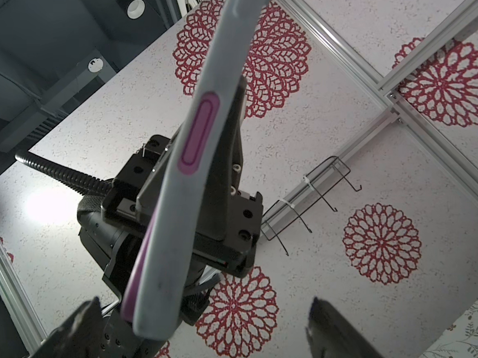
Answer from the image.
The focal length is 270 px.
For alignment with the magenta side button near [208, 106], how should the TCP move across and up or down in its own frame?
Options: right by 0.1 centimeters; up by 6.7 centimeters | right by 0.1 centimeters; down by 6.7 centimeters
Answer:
right by 0.1 centimeters; up by 6.7 centimeters
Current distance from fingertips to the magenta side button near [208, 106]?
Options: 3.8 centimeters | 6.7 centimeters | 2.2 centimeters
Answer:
6.7 centimeters
